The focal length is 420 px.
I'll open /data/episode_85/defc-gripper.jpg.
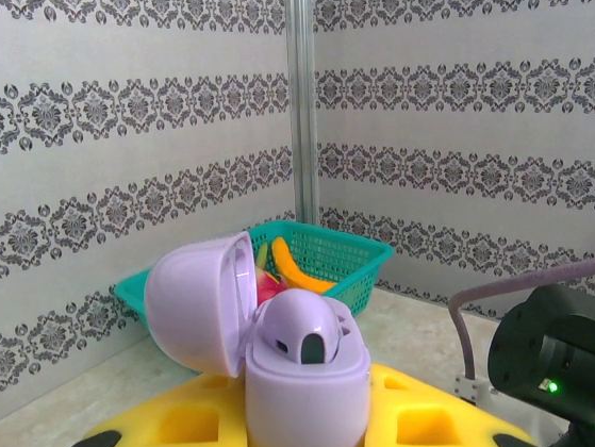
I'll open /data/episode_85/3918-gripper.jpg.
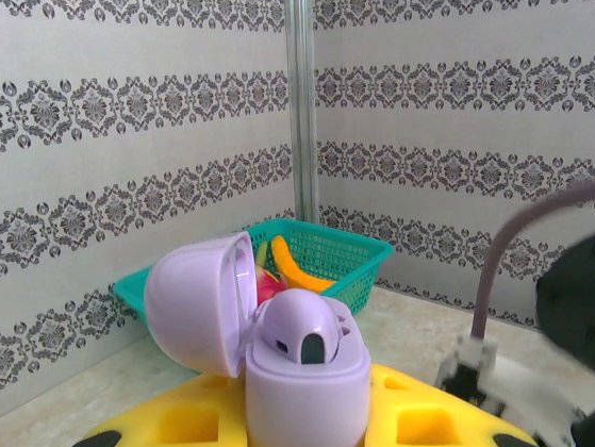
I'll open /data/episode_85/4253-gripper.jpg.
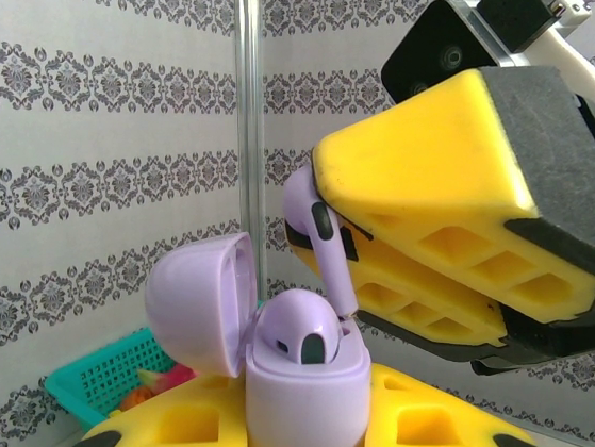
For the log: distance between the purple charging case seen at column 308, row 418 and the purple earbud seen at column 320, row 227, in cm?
4 cm
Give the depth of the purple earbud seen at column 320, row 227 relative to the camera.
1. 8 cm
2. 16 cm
1
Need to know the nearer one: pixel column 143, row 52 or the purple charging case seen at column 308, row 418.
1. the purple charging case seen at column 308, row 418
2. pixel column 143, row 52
1
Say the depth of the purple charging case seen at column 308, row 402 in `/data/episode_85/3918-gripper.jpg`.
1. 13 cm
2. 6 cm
2
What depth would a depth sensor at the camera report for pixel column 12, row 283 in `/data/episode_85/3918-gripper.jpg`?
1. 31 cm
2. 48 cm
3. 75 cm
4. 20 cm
2
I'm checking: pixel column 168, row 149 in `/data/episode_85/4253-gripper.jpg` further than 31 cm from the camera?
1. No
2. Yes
2
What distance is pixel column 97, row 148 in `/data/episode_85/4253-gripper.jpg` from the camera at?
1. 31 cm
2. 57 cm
2
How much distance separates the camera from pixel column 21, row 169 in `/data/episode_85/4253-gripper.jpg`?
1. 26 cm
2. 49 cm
2
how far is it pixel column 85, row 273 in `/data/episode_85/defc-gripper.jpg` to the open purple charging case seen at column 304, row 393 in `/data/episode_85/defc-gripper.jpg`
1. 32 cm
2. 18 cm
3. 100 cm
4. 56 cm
4
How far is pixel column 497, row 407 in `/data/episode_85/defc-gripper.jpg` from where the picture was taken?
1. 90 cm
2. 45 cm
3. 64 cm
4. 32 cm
4
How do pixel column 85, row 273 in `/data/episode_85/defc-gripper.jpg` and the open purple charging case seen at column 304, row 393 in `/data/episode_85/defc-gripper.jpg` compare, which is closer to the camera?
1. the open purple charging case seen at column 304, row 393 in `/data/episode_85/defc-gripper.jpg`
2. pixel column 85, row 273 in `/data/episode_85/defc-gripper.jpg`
1
